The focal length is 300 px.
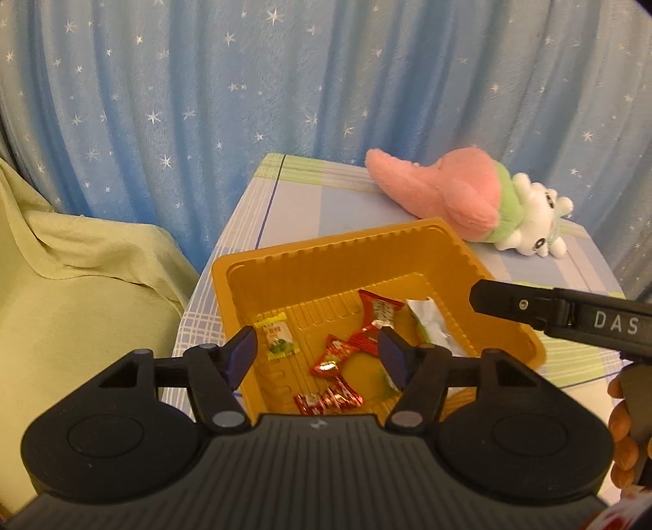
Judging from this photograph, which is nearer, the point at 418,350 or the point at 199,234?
the point at 418,350

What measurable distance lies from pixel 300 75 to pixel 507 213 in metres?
0.421

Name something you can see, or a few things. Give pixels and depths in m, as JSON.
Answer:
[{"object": "yellow candy", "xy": [278, 334], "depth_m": 0.280}, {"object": "tray", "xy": [326, 248], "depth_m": 0.299}]

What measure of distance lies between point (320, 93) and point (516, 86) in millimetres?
373

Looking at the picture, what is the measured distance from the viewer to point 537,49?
1.158ft

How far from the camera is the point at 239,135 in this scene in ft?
1.945

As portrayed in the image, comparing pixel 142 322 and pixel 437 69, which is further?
pixel 142 322

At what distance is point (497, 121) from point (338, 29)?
13.31 inches

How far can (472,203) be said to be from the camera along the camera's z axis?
342 mm

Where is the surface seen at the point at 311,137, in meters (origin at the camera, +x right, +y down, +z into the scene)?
(-0.015, -0.240, 0.571)

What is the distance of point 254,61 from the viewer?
471 millimetres

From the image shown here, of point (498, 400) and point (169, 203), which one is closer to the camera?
point (498, 400)

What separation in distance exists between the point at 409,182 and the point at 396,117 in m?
0.238

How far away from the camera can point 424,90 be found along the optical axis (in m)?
0.553

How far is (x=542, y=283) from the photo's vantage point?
399 mm

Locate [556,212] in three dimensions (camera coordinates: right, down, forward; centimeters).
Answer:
(40.9, -8.0, 40.5)

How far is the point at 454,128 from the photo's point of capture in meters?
0.553

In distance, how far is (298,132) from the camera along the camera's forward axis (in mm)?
568
